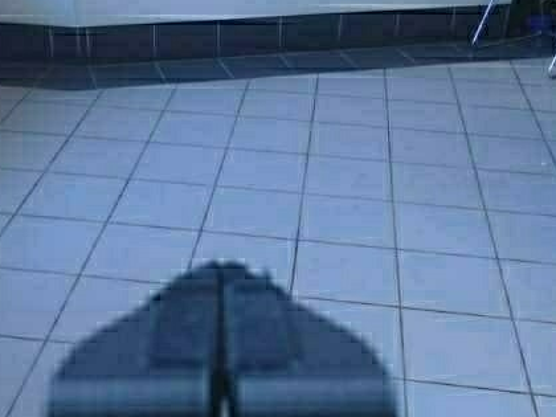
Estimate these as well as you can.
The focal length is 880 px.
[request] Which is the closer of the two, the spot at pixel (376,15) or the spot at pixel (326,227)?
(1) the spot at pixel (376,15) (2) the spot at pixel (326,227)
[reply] 2
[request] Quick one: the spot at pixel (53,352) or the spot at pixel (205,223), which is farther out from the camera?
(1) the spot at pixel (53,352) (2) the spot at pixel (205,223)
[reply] 2
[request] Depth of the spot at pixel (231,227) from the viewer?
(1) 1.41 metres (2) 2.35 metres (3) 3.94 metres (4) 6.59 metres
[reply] 2
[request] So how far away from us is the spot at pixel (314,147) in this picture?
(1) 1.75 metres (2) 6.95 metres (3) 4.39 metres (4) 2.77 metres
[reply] 4
